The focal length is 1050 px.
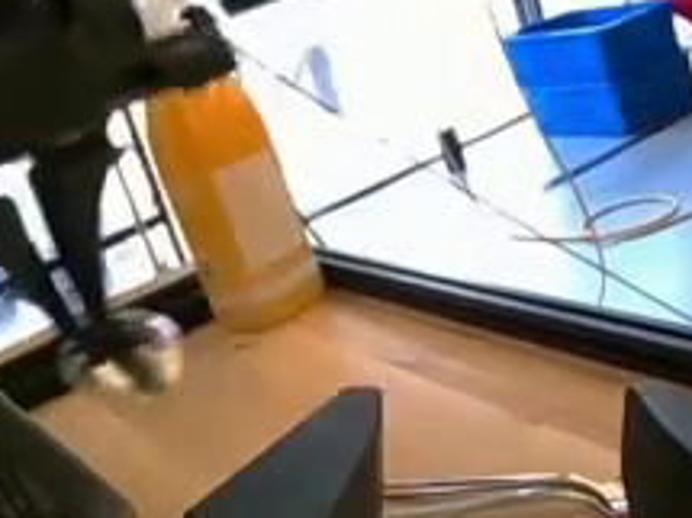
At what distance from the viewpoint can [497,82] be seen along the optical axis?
13.393ft

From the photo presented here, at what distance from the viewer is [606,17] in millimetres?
3743

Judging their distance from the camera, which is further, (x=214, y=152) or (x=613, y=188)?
(x=613, y=188)

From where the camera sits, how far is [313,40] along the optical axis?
12.533 feet

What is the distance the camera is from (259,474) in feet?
0.268

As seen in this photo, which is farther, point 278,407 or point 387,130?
point 387,130

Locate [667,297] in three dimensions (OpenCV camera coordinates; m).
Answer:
(0.778, 0.093, 2.464)

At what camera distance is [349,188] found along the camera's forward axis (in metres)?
3.980

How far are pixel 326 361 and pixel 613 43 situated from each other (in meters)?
3.210

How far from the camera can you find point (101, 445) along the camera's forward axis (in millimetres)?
646

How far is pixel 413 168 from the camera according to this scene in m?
4.022

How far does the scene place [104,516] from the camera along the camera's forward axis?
471 mm

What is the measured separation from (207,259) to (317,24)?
10.463ft

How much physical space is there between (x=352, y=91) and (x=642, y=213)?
1.310m

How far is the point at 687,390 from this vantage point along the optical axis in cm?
47.1

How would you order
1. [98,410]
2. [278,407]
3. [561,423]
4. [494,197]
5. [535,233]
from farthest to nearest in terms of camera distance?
[494,197]
[535,233]
[98,410]
[278,407]
[561,423]

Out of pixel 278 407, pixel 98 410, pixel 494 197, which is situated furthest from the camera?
pixel 494 197

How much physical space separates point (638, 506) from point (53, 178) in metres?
0.315

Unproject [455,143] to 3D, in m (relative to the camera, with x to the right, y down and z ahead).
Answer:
(0.424, -0.442, 3.969)

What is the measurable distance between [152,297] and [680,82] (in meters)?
3.365

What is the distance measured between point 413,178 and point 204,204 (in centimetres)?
323.5

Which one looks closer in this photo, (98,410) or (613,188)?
(98,410)

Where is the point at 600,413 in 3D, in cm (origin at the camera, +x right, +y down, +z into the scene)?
(12.0, 7.2, 48.1)
